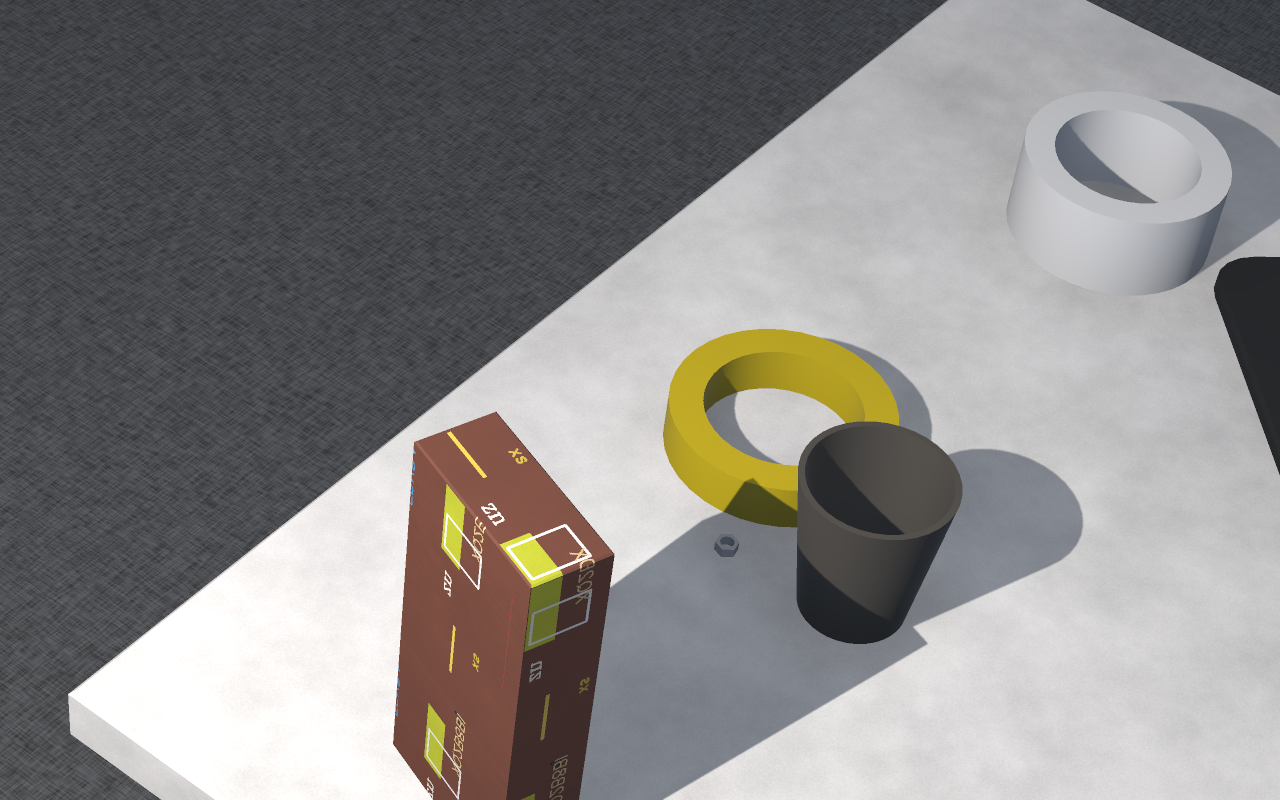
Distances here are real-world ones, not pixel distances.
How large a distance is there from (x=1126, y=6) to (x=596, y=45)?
0.612 meters

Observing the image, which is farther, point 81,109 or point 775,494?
point 81,109

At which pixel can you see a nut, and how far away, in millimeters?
[728,541], 1256 millimeters

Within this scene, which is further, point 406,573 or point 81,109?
point 81,109

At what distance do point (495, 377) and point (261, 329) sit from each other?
1.275m

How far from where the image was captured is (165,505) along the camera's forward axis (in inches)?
94.13

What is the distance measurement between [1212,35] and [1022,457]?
1857 mm

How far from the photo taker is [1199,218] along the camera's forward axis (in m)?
1.392

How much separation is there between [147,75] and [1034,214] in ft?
5.208

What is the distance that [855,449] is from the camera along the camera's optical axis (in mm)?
1216

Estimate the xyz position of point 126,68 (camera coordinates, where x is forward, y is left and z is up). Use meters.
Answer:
(2.822, 0.522, 0.337)

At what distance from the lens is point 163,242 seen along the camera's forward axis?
2636mm

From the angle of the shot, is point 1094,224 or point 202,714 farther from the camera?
point 1094,224

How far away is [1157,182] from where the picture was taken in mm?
1465

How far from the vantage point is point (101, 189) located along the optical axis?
8.800 ft

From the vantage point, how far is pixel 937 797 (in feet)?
3.820

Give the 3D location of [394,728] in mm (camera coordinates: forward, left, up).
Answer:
(1146, 101, -136)

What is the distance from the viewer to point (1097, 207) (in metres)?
1.386
